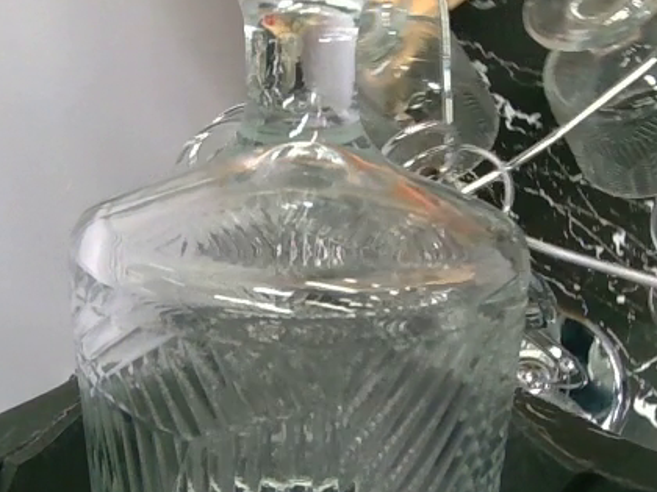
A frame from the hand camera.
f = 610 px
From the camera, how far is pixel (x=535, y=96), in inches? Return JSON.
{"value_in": 25.1}
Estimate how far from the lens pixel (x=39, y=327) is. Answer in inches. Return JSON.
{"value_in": 26.1}
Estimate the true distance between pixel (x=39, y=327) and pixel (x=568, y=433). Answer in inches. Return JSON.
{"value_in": 26.7}
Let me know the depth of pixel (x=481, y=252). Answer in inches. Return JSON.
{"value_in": 3.0}
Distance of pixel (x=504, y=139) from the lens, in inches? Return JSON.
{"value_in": 24.8}
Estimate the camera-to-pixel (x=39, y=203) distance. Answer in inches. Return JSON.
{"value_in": 23.3}
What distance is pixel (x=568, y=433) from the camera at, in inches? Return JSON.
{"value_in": 3.6}
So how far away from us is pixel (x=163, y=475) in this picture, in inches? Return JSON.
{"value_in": 2.8}
